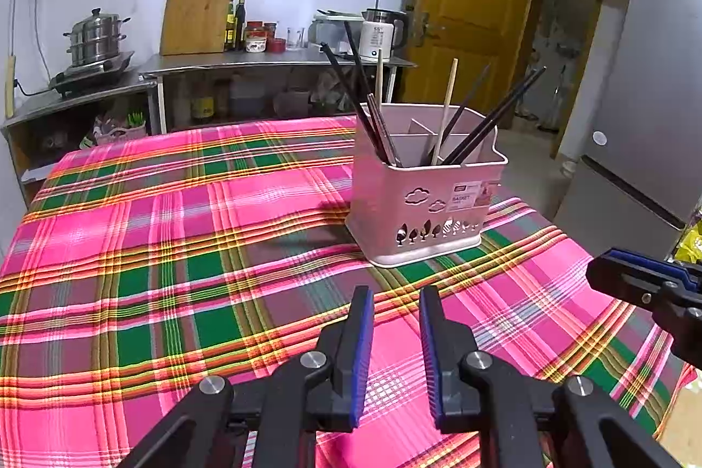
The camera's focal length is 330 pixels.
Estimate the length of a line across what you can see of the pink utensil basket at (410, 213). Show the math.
Physical size ≈ 17.9 cm
Edge pixels: (418, 260), (435, 105)
Size in the image = √((435 − 418)² + (260 − 105)²) = 156 px
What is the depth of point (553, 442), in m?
0.06
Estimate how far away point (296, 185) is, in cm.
43.2
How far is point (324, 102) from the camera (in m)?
1.64
